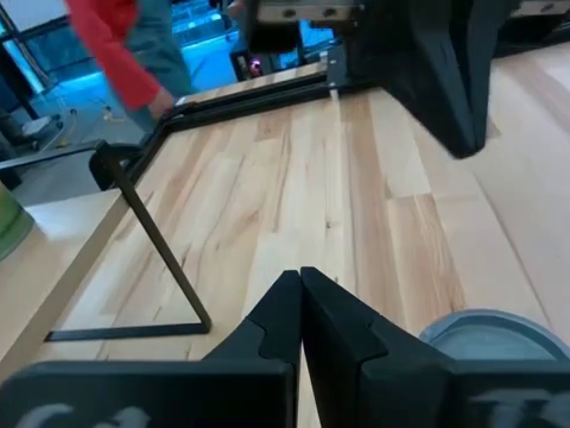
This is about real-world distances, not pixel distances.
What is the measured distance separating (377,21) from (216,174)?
0.376m

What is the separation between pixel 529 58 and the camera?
559 millimetres

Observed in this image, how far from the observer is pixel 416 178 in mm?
412

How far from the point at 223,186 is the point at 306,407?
0.318 metres

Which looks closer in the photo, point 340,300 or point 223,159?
point 340,300

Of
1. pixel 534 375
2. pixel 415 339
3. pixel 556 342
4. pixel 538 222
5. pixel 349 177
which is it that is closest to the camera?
pixel 534 375

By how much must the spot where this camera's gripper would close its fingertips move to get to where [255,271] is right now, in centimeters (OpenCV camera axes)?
(-3.1, 3.4, 25.4)

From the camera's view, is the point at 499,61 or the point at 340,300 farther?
the point at 499,61

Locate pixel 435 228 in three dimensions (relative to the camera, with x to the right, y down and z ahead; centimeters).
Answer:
(13.3, 1.3, 34.9)

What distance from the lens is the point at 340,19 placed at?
195 millimetres

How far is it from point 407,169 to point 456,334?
27.3 cm

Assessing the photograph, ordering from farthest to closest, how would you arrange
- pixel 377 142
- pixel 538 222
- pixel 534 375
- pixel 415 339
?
pixel 377 142 > pixel 538 222 > pixel 415 339 > pixel 534 375

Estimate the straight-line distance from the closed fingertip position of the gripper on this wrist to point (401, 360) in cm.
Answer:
5.3

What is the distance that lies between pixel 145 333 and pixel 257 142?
33.5cm

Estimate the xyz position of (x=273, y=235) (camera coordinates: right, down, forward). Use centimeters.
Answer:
(-1.2, 2.3, 39.9)

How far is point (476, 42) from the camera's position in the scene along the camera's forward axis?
182 mm

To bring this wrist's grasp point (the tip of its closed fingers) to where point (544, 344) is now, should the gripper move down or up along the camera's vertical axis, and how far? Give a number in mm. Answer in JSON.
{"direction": "down", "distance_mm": 36}

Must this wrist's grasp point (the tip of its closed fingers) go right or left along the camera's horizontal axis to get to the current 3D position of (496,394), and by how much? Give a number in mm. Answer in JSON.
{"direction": "right", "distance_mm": 16}

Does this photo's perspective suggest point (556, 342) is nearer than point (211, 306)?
Yes

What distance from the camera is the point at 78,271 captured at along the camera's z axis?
19.1cm

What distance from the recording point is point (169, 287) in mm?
376

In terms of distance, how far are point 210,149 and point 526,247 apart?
443 mm

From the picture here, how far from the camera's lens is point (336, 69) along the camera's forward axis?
2.155ft

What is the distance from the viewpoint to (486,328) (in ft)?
0.597

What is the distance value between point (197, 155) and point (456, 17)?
0.469 m

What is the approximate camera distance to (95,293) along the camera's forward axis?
1.305 ft

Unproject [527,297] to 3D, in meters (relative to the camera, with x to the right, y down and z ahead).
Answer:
(0.167, 0.058, 0.274)
